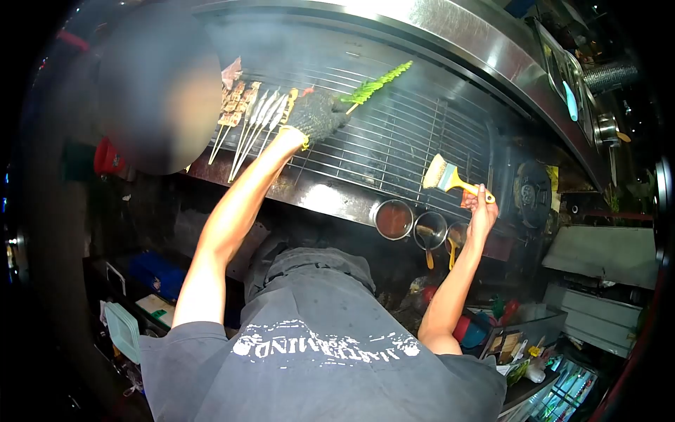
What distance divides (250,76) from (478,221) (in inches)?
32.36

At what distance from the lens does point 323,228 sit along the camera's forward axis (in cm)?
150.8

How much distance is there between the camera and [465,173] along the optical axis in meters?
0.601

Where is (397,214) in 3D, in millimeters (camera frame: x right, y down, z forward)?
(272, 14, 981)

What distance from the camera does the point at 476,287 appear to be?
1.528 m

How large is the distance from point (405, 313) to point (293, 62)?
1753 mm

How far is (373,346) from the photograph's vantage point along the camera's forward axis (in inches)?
10.31

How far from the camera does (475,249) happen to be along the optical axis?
0.414m

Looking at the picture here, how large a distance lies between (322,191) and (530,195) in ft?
2.511

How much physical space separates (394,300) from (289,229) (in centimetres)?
98.4

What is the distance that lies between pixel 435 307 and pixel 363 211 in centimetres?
42.3

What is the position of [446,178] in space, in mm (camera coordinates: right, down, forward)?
(273, -85, 498)

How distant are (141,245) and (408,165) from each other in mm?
1961

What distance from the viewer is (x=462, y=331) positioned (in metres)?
1.355

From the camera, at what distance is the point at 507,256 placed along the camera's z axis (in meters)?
0.835

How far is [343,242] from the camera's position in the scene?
5.046ft

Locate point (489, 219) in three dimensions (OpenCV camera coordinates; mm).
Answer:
(338, 17, 401)

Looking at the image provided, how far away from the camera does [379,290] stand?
1.593 metres
